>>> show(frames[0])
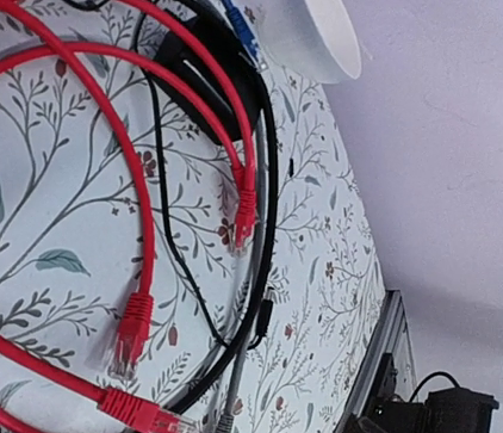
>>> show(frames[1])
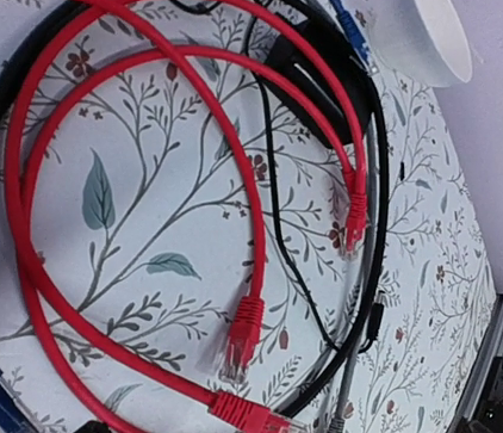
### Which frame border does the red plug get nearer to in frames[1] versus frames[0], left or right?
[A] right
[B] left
[A] right

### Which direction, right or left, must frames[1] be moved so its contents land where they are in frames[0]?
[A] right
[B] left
[B] left

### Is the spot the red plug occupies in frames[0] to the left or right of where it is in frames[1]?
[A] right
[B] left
[B] left

